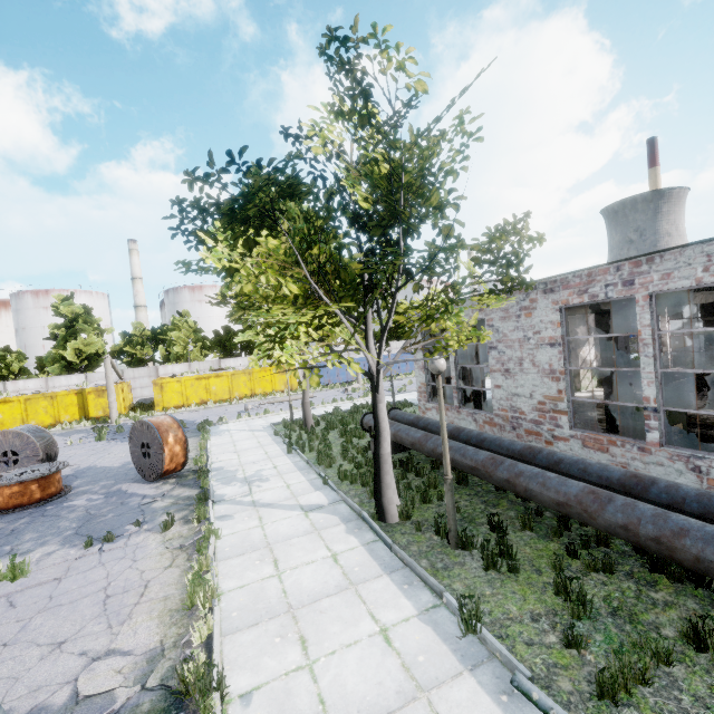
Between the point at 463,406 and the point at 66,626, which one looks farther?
the point at 463,406

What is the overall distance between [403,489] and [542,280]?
21.4 feet

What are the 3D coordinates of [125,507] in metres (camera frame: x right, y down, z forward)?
(-6.44, 4.17, 9.93)

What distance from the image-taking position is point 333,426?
1652cm

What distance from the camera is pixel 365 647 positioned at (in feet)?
14.9

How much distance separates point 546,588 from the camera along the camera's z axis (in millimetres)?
5238

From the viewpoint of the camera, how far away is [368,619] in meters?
4.99

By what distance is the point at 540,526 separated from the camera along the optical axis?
22.6 ft

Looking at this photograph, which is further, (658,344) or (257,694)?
(658,344)

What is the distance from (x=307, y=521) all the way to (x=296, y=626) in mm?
3032

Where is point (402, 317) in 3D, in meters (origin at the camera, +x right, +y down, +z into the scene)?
(0.89, -0.78, 7.00)

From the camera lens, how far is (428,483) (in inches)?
355

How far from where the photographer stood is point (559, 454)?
7.01 meters

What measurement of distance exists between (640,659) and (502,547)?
241cm

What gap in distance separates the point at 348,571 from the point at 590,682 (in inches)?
138

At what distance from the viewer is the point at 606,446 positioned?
827 centimetres

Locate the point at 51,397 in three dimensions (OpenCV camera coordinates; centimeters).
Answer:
(-2236, 298, 2616)

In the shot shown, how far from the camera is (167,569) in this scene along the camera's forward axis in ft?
22.0

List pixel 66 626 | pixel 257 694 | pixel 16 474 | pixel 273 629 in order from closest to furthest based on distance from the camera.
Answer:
pixel 257 694
pixel 273 629
pixel 66 626
pixel 16 474

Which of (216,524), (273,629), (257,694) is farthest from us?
(216,524)

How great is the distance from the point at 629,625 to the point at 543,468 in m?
2.90

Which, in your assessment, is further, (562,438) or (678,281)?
(562,438)

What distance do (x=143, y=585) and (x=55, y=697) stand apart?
2.03m
